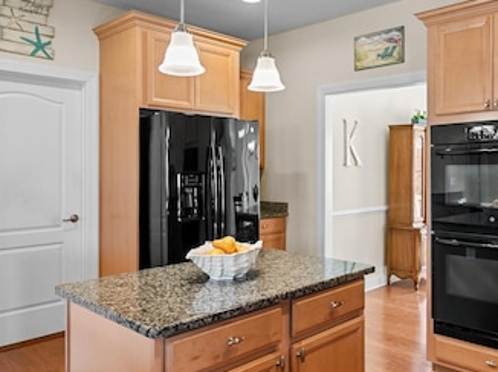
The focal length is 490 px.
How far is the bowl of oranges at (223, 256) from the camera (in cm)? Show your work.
Endpoints: (185, 256), (258, 256)
Physical span: about 27.7 cm
Span in pixels = 258 - 185 = 73 px
Distance = focal length * physical span / span in pixels = 490 * 27.7 / 73 = 185.9 cm
